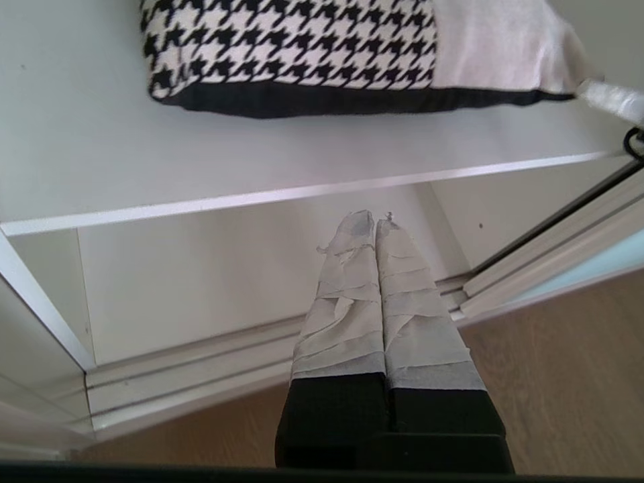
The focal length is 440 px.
Prompt: Can you tell me which is farther away, the spot at pixel <508, 402> or the spot at pixel <554, 172>? Answer in a sentence.
Response: Between the spot at pixel <508, 402> and the spot at pixel <554, 172>, the object deeper in the scene is the spot at pixel <508, 402>.

Prompt: Could you estimate how far the spot at pixel <571, 318> is from the camera? Use centimetres. Answer in a sentence.
Response: The spot at pixel <571, 318> appears at a camera distance of 106.1 cm.

Prompt: The spot at pixel <589, 327> nearer to the lens than the spot at pixel <494, 231>?
Response: no

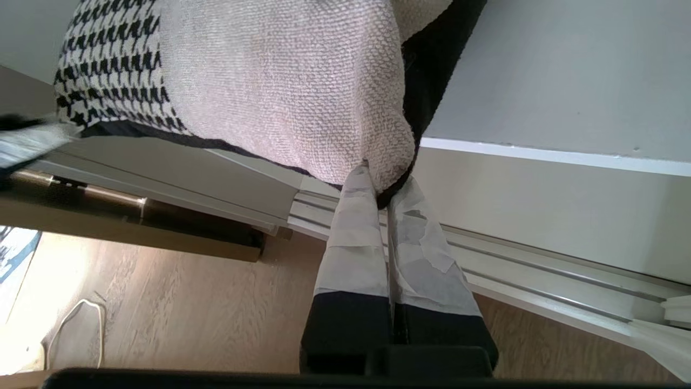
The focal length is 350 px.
Prompt: Can you tell me which is farther away, the spot at pixel <103, 254> or the spot at pixel <564, 260>? Answer in a sentence.
Response: Between the spot at pixel <103, 254> and the spot at pixel <564, 260>, the object deeper in the scene is the spot at pixel <103, 254>.

Prompt: Could you estimate how far the spot at pixel <265, 351> is from the camera? Use centimetres. Answer in a sentence.
Response: The spot at pixel <265, 351> appears at a camera distance of 94.6 cm.

Prompt: The spot at pixel <667, 273> nearer to the lens than the spot at pixel <576, 220>?
Response: yes

